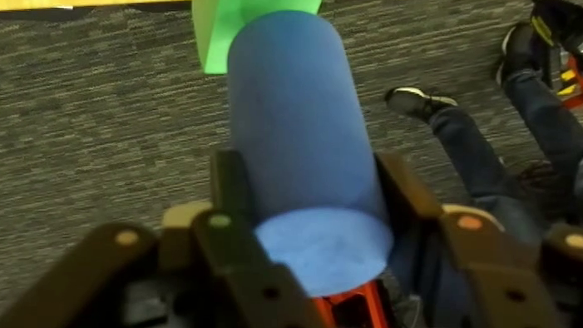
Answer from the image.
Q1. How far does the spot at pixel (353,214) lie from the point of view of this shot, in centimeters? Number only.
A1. 15.1

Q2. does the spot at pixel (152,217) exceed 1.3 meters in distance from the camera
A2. yes

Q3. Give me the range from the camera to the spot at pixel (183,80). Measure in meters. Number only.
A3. 2.169

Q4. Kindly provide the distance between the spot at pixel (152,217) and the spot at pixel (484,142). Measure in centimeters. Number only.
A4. 153.1

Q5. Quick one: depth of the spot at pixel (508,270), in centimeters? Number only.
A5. 11.0

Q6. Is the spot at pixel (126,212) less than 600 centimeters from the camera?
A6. yes

